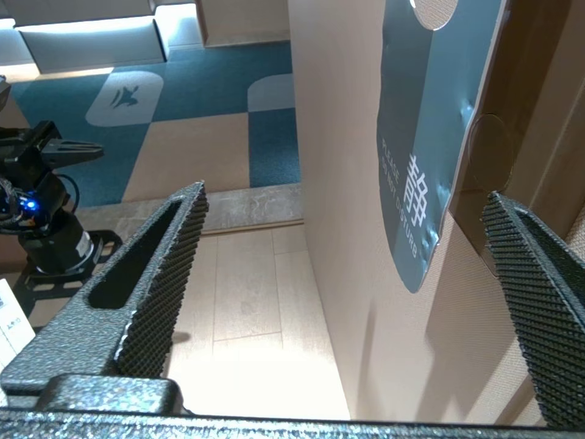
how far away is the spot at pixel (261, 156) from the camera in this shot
Approx. 178.3 centimeters.

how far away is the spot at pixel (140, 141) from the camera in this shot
Approx. 199.4 centimeters.

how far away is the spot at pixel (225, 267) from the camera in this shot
Approx. 132.9 centimeters.

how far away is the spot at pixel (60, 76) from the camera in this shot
Approx. 281.2 centimeters.

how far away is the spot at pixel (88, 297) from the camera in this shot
Approx. 8.0 centimeters.

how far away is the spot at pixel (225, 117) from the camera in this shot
Approx. 210.0 centimeters.

